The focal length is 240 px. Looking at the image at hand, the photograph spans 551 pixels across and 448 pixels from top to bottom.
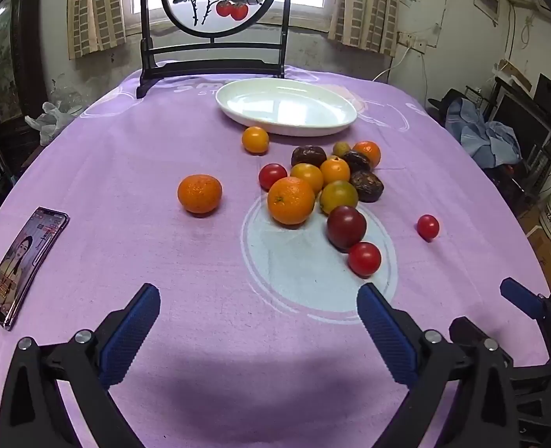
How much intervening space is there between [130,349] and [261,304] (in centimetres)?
12.2

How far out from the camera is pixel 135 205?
0.233 metres

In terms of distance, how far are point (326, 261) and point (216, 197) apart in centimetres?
12.0

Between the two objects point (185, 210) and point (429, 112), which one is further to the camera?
point (429, 112)

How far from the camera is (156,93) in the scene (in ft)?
1.501

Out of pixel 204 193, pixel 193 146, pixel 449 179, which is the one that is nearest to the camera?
pixel 204 193

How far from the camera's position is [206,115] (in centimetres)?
37.7

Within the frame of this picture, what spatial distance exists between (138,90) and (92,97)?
95.4cm

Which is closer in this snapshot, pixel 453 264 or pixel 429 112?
pixel 453 264

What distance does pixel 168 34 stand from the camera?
2.661 ft

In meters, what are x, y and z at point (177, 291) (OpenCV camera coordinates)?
(-0.080, 0.056, 0.180)

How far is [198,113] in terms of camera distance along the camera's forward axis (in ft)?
1.246

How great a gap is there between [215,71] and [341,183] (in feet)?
1.547

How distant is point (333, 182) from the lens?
0.800 feet

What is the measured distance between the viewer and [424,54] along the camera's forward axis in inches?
35.66

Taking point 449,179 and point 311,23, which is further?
point 311,23

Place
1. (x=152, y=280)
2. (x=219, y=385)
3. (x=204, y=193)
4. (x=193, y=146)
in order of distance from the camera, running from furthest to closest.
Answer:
(x=193, y=146) → (x=204, y=193) → (x=152, y=280) → (x=219, y=385)

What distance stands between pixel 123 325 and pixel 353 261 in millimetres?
181

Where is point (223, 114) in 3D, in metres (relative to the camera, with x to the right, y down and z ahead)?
(-0.088, -0.191, 0.384)

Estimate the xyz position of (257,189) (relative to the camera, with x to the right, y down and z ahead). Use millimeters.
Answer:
(-20, -38, 268)

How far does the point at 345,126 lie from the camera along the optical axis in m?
0.339

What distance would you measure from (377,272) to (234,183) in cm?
18.2

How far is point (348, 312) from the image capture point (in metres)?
0.184
